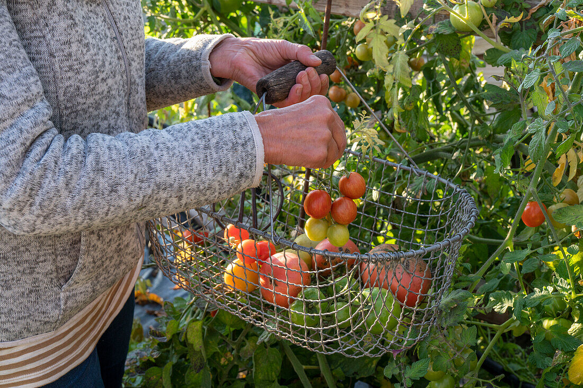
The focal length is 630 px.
What is the longest measurement of the wire basket? Tell me briefly.
My estimate is 43.9 centimetres.
teleop here, will the green tomato seen at (x=379, y=310) fit between the pads at 10 centimetres open? True or false?
True.
I'm curious how long the wooden handle grip is. Tell me briefly.
Around 11.9 centimetres, longest side.
Roughly how long would you say the red tomato seen at (x=332, y=261) is? Tell me briefly.
7.4 centimetres.
